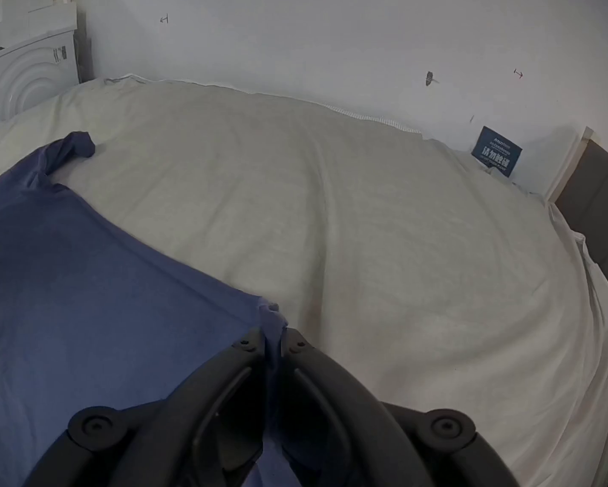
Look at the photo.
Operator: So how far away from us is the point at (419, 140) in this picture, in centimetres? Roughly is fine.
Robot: Close to 57 centimetres.
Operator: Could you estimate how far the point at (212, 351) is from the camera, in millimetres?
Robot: Depth: 149 millimetres.
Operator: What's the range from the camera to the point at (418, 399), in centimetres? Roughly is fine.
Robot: 15 centimetres or so.
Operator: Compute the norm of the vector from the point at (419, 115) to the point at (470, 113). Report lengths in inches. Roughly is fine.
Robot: The distance is about 7 inches.
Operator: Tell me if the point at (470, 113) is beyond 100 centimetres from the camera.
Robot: no
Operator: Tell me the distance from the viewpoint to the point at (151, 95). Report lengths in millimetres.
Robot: I'd estimate 503 millimetres.
